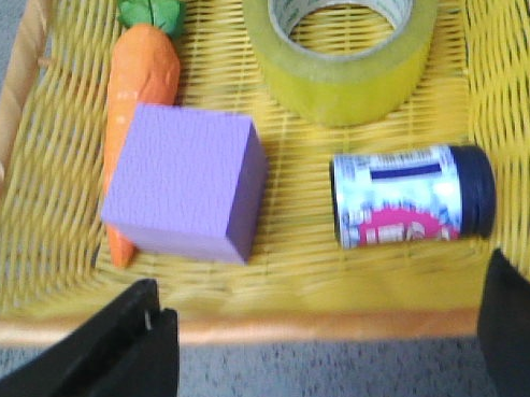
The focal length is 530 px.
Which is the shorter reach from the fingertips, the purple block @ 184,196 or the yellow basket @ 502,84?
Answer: closer: the purple block
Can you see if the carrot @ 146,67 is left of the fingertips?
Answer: yes
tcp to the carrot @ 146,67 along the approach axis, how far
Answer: About 21.3cm, forward only.
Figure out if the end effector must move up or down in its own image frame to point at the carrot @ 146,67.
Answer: Up, in the camera frame.
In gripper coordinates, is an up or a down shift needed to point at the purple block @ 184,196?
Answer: Go down.
